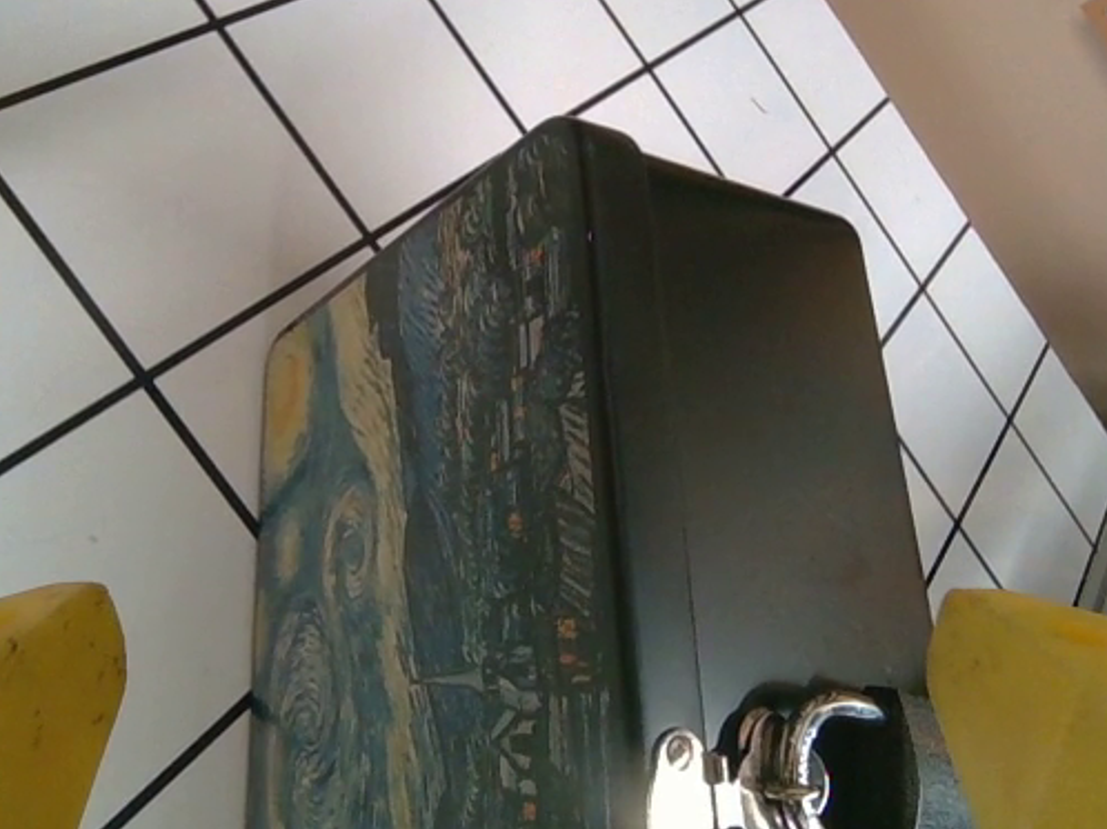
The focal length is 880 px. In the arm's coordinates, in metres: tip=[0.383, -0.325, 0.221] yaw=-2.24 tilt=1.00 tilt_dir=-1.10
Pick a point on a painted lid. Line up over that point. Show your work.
Painted lid: at (450, 507)
Spot straight below the gripper: (141, 666)
Error right in the picture: about 0.034 m
Error up in the picture: about 0.029 m
Picture right, in the arm's axes = (cos(yaw), sin(yaw)) = (cos(-2.24), sin(-2.24)) = (-0.620, -0.784)
Picture up, in the arm's axes = (-sin(yaw), cos(yaw)) = (0.784, -0.620)
Move = error right * picture right + error up * picture up = 0.034 * (-0.620, -0.784) + 0.029 * (0.784, -0.620) = (0.002, -0.045) m
Goal = tip + move = (0.383, -0.325) + (0.002, -0.045) = (0.385, -0.370) m
Length of the move = sqrt(0.002^2 + (-0.045)^2) = 0.045 m
Already lined up (within 0.02 m)? 0.045 >= 0.02, so no
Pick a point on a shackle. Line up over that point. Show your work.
Shackle: at (799, 745)
Spot straight below the gripper: (141, 666)
Error right in the picture: about 0.072 m
Error up in the picture: about -0.015 m
Picture right, in the arm's axes = (cos(yaw), sin(yaw)) = (cos(-2.24), sin(-2.24)) = (-0.620, -0.784)
Picture up, in the arm's axes = (-sin(yaw), cos(yaw)) = (0.784, -0.620)
Move = error right * picture right + error up * picture up = 0.072 * (-0.620, -0.784) + (-0.015) * (0.784, -0.620) = (-0.056, -0.047) m
Goal = tip + move = (0.383, -0.325) + (-0.056, -0.047) = (0.327, -0.372) m
Length of the move = sqrt((-0.056)^2 + (-0.047)^2) = 0.073 m
Already lined up (within 0.02 m)? 0.073 >= 0.02, so no
